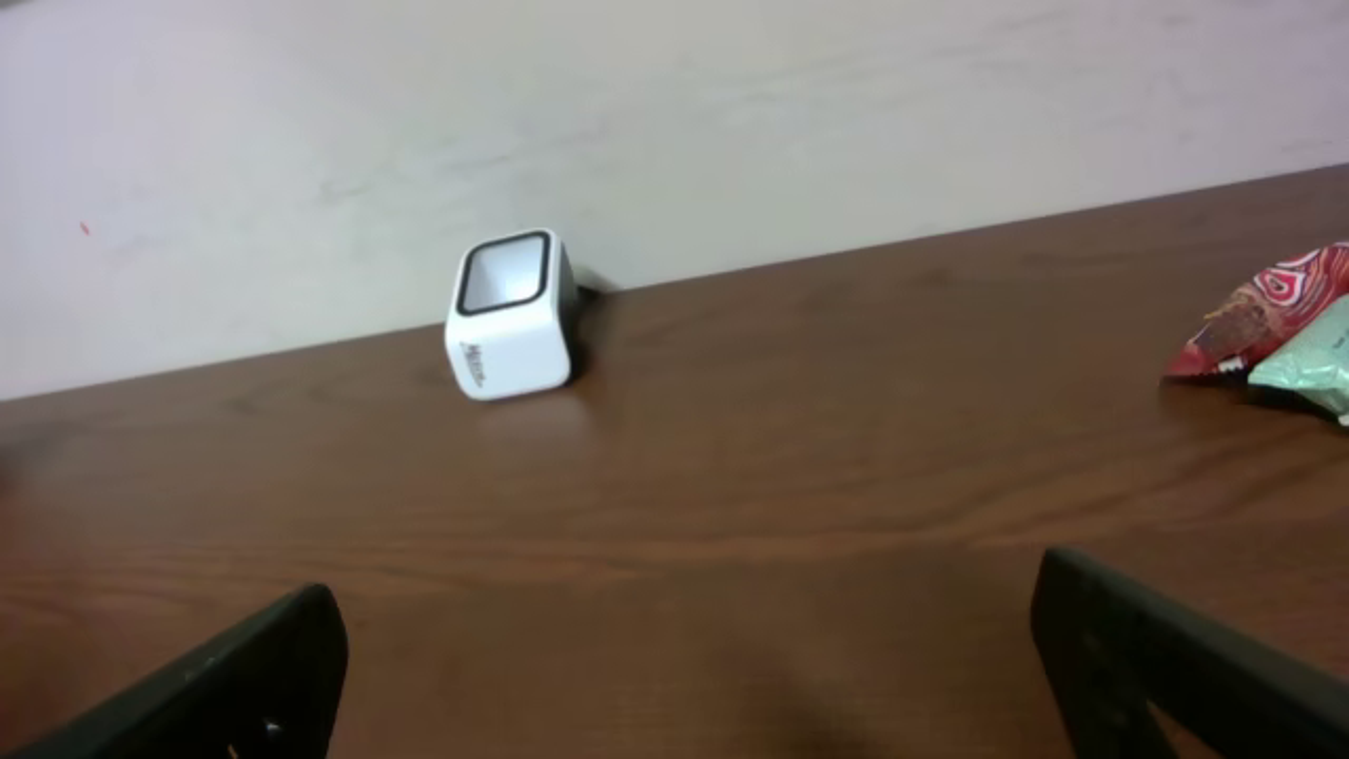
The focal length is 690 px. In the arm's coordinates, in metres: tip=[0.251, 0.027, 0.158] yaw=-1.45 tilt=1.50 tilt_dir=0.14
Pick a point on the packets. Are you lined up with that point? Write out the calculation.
Packets: pixel (1280, 317)
Spot straight below the gripper: below the image
Error right in the image ≈ 0.270 m
Error up in the image ≈ 0.235 m
Image right, in the arm's axes = (cos(yaw), sin(yaw)) = (cos(-1.45), sin(-1.45)) = (0.121, -0.993)
Image up, in the arm's axes = (-sin(yaw), cos(yaw)) = (0.993, 0.121)
Move = error right × image right + error up × image up = 0.270 × (0.121, -0.993) + 0.235 × (0.993, 0.121) = (0.266, -0.240) m
Target = tip + move = (0.251, 0.027) + (0.266, -0.240) = (0.517, -0.213) m
Distance to move = √(0.266² + (-0.240)²) = 0.358 m
Lined up (within 0.02 m)? 0.358 ≥ 0.02, so no
